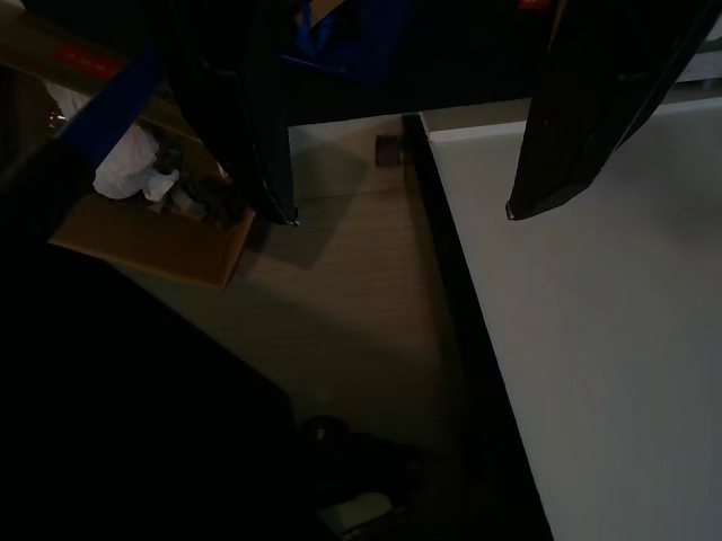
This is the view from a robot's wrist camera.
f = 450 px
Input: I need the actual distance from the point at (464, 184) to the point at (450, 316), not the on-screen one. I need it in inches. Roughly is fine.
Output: 10 in.
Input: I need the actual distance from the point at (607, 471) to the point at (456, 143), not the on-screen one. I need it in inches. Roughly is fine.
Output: 20 in.
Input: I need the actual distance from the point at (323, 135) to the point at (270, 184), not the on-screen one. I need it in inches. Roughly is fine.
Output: 29 in.
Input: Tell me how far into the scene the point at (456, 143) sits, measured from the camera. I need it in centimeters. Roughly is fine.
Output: 72 cm.
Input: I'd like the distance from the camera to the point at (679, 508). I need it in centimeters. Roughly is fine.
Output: 32 cm.
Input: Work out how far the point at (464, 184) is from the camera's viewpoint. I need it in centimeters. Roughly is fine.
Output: 63 cm.
